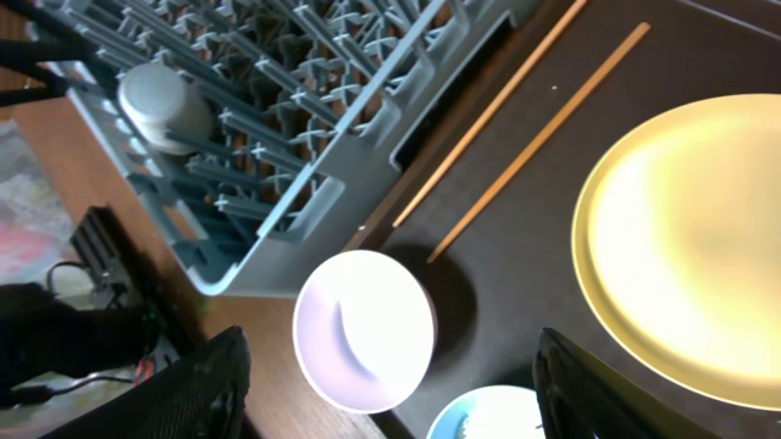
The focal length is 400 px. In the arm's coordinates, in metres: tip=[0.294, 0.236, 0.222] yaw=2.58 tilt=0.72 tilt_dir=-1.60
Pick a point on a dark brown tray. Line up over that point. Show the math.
Dark brown tray: at (500, 282)
Going straight down, the gripper lands at: (509, 314)
Error right in the picture: about -0.006 m
Error up in the picture: about 0.025 m
Picture right, in the arm's axes = (cos(yaw), sin(yaw)) = (cos(2.58), sin(2.58)) = (-0.846, 0.533)
Picture up, in the arm's axes = (-sin(yaw), cos(yaw)) = (-0.533, -0.846)
Move = error right * picture right + error up * picture up = -0.006 * (-0.846, 0.533) + 0.025 * (-0.533, -0.846) = (-0.008, -0.024) m
Goal = tip + move = (0.294, 0.236) + (-0.008, -0.024) = (0.286, 0.212) m
Distance to move = sqrt((-0.008)^2 + (-0.024)^2) = 0.025 m
Lined up before moving (within 0.02 m)? 0.025 >= 0.02, so no
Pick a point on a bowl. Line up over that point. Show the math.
Bowl: at (364, 321)
Going straight down, the gripper lands at: (509, 314)
Error right in the picture: about -0.122 m
Error up in the picture: about -0.009 m
Picture right, in the arm's axes = (cos(yaw), sin(yaw)) = (cos(2.58), sin(2.58)) = (-0.846, 0.533)
Picture up, in the arm's axes = (-sin(yaw), cos(yaw)) = (-0.533, -0.846)
Move = error right * picture right + error up * picture up = -0.122 * (-0.846, 0.533) + (-0.009) * (-0.533, -0.846) = (0.108, -0.057) m
Goal = tip + move = (0.294, 0.236) + (0.108, -0.057) = (0.402, 0.179) m
Distance to move = sqrt(0.108^2 + (-0.057)^2) = 0.122 m
Lined up before moving (within 0.02 m)? 0.122 >= 0.02, so no
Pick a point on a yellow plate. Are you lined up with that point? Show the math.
Yellow plate: at (676, 227)
Going straight down, the gripper lands at: (509, 314)
Error right in the picture: about 0.110 m
Error up in the picture: about 0.060 m
Picture right, in the arm's axes = (cos(yaw), sin(yaw)) = (cos(2.58), sin(2.58)) = (-0.846, 0.533)
Picture up, in the arm's axes = (-sin(yaw), cos(yaw)) = (-0.533, -0.846)
Move = error right * picture right + error up * picture up = 0.110 * (-0.846, 0.533) + 0.060 * (-0.533, -0.846) = (-0.125, 0.008) m
Goal = tip + move = (0.294, 0.236) + (-0.125, 0.008) = (0.169, 0.244) m
Distance to move = sqrt((-0.125)^2 + 0.008^2) = 0.125 m
Lined up (within 0.02 m)? 0.125 >= 0.02, so no
